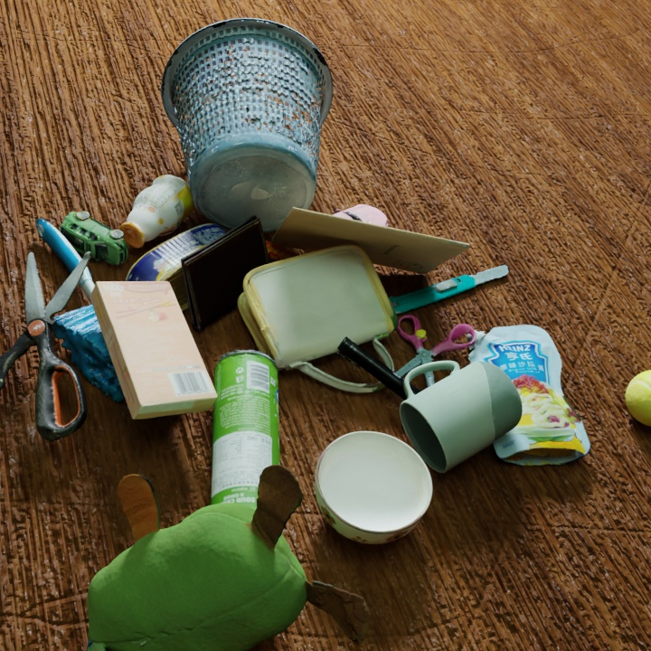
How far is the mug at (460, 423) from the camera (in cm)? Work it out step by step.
Opposite edges: (399, 414), (521, 414)
Actual span parallel to the image plane ≈ 12.9 cm
Apparent span = 521 - 399 = 122 px
Focal length ≈ 830 px
Distance = focal length * actual span / apparent span = 830 * 12.9 / 122 = 87.8 cm
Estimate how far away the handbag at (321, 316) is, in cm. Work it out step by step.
Opposite edges: (239, 313), (394, 313)
Actual span parallel to the image plane ≈ 17.8 cm
Apparent span = 394 - 239 = 155 px
Distance = focal length * actual span / apparent span = 830 * 17.8 / 155 = 95.3 cm
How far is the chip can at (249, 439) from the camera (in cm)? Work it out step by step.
Opposite edges: (248, 350), (244, 507)
Actual span parallel to the image plane ≈ 15.2 cm
Apparent span = sqrt((248 - 244)^2 + (507 - 350)^2) = 157 px
Distance = focal length * actual span / apparent span = 830 * 15.2 / 157 = 80.4 cm
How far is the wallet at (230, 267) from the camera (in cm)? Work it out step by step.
Opposite edges: (255, 216), (195, 329)
Actual span parallel to the image plane ≈ 14.9 cm
Apparent span = sqrt((255 - 195)^2 + (329 - 216)^2) = 128 px
Distance = focal length * actual span / apparent span = 830 * 14.9 / 128 = 96.6 cm
